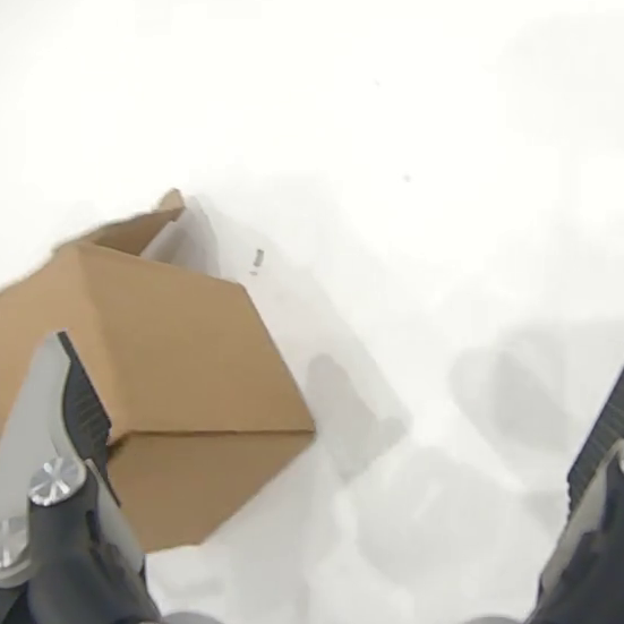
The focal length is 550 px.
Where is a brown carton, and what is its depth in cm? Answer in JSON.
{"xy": [197, 391], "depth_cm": 17.1}
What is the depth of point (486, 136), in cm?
19.0
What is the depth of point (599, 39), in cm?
17.4
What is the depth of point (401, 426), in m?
0.186
